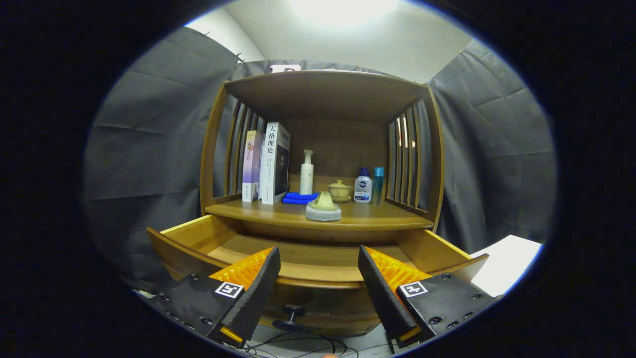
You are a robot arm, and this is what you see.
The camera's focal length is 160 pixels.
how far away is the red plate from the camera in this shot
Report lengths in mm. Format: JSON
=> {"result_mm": null}
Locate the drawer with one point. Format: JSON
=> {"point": [318, 258]}
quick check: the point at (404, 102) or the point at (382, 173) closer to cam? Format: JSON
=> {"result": "point at (404, 102)"}
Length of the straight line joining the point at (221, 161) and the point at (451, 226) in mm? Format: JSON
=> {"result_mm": 1453}
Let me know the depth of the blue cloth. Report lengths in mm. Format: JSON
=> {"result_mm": 490}
